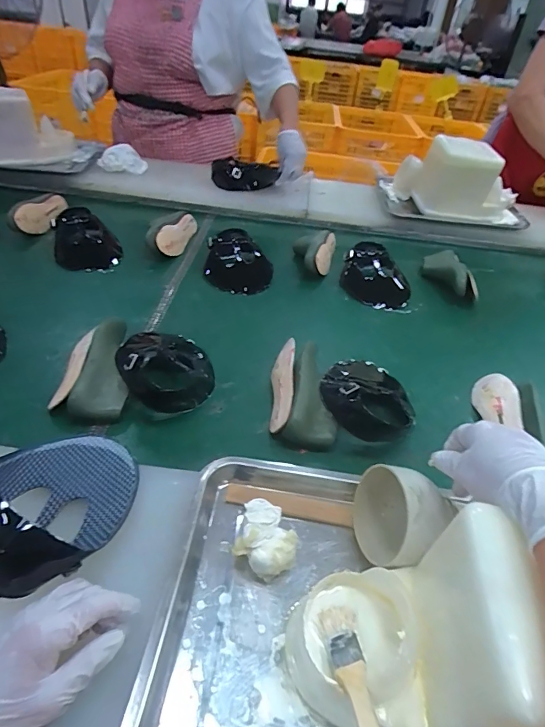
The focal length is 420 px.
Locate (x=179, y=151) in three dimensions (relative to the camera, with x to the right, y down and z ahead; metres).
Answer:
(-0.288, -0.652, 1.297)

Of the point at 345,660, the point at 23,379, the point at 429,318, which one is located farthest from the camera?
the point at 429,318

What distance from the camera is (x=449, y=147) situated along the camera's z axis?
101.5 centimetres

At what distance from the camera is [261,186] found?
1.175 m

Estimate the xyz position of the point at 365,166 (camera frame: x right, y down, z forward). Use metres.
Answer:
(0.330, -0.696, 1.488)

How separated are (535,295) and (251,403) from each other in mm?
789

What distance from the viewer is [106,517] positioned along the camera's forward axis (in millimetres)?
414

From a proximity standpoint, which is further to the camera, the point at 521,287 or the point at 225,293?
the point at 521,287

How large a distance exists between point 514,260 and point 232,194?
0.788 meters

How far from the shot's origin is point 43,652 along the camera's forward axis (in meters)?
0.289

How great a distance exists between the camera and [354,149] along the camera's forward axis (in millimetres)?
2149

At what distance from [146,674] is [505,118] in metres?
1.560

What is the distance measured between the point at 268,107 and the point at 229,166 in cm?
22.5

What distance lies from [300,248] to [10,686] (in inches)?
34.24

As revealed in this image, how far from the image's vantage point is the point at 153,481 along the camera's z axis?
0.467 m

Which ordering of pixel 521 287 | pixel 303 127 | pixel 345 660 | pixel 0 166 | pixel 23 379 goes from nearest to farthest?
pixel 345 660
pixel 23 379
pixel 521 287
pixel 0 166
pixel 303 127

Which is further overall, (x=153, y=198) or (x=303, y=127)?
(x=303, y=127)

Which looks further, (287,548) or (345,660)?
(287,548)

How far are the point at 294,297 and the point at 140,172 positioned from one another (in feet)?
2.182

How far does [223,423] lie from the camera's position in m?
0.611

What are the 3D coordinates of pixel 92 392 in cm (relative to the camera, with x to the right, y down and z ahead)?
(-24.9, 4.0, 58.1)

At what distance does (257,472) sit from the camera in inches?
18.63

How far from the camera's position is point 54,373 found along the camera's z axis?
651 mm
